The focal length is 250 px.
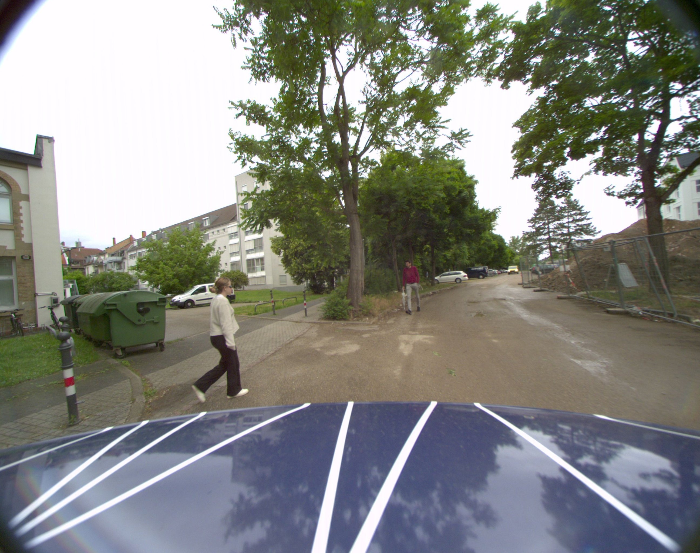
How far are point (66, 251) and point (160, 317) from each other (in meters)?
11.8

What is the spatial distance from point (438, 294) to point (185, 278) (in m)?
26.1

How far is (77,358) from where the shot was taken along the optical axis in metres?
5.67

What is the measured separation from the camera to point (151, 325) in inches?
218

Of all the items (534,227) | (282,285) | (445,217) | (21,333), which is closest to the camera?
(21,333)

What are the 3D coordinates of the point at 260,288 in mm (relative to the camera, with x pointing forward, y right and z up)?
(39725, -14729, -1553)

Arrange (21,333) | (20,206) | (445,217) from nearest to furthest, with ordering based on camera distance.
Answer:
(21,333) → (20,206) → (445,217)

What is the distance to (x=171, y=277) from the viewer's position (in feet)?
80.8

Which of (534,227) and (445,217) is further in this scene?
(534,227)

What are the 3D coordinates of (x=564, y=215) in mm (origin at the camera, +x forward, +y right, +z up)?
(53682, 46532, 14001)

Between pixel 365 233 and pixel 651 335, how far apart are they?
929 centimetres

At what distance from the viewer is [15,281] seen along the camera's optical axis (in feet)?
34.8

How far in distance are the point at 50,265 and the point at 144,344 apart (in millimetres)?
10944

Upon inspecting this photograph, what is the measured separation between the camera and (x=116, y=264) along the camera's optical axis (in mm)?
70010

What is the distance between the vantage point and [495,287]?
60.1ft

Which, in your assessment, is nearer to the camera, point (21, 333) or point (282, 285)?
point (21, 333)

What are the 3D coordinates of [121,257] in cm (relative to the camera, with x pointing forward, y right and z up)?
(6585, -6152, 573)

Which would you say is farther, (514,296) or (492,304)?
(514,296)

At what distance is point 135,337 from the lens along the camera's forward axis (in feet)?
17.5

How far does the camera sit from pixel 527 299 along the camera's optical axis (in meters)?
11.1

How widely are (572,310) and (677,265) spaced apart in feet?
19.8

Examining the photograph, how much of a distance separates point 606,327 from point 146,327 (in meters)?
10.7

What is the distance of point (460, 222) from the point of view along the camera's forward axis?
19.9 meters
